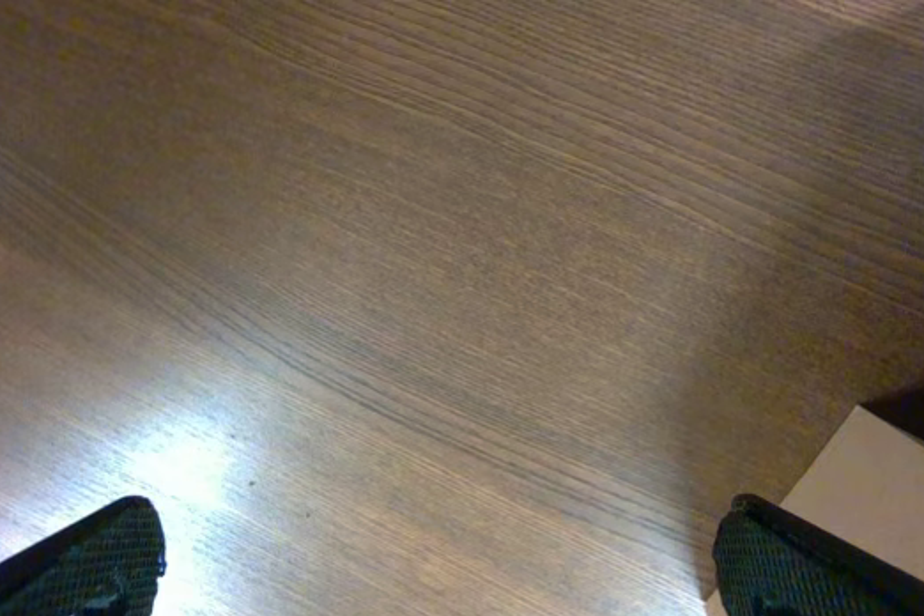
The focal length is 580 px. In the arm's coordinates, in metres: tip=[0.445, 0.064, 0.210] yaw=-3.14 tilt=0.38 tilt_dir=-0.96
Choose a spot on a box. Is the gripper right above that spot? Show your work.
Box: pixel (885, 492)
Where the gripper would land: (540, 324)
Gap right in the picture: about 0.144 m
Gap up in the picture: about -0.054 m
Picture right, in the arm's axes = (cos(yaw), sin(yaw)) = (cos(-3.14), sin(-3.14)) = (-1.000, -0.002)
Picture up, in the arm's axes = (-sin(yaw), cos(yaw)) = (0.002, -1.000)
Move = gap right * picture right + gap up * picture up = 0.144 * (-1.000, -0.002) + (-0.054) * (0.002, -1.000) = (-0.144, 0.054) m
New position = tip + move = (0.445, 0.064) + (-0.144, 0.054) = (0.301, 0.118) m
Length of the move = sqrt((-0.144)^2 + 0.054^2) = 0.154 m
Lined up (within 0.02 m)? 0.154 >= 0.02, so no
